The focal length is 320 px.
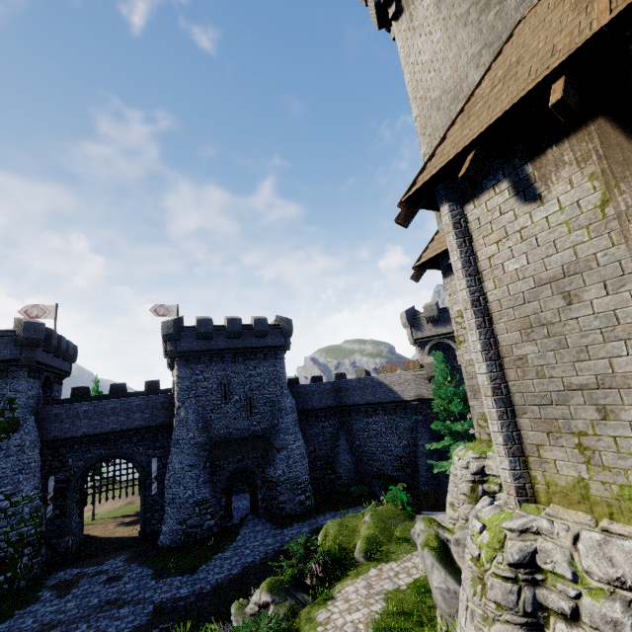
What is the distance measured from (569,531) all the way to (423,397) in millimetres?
25317

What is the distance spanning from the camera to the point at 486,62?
8703 millimetres

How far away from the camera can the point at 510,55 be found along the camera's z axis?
5.81 meters

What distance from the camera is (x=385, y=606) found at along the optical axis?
34.4 ft

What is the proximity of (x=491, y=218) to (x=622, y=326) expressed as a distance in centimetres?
247

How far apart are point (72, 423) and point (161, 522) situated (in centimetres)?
1098

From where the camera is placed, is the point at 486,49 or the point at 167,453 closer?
the point at 486,49

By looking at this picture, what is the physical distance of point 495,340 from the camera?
5312 mm

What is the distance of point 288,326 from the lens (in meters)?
31.2

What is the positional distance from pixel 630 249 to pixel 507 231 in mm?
1615

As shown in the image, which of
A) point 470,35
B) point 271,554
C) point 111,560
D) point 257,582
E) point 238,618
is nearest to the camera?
point 470,35

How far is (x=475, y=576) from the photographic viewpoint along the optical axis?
474 cm

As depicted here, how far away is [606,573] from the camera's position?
3.62 m

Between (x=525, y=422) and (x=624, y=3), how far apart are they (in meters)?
5.21

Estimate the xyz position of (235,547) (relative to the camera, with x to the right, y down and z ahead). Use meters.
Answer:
(-5.48, 15.78, 21.53)

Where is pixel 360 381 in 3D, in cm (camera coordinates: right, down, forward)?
(453, 662, 3188)

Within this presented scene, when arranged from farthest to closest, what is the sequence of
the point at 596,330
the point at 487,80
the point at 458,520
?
the point at 458,520
the point at 487,80
the point at 596,330

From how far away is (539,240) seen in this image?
15.4 feet

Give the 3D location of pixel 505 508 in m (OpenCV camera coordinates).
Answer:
(2.93, 2.98, 4.90)

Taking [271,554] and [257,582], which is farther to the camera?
[271,554]

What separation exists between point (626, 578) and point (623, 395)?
198 centimetres

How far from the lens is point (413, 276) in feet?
34.2

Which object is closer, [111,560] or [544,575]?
[544,575]
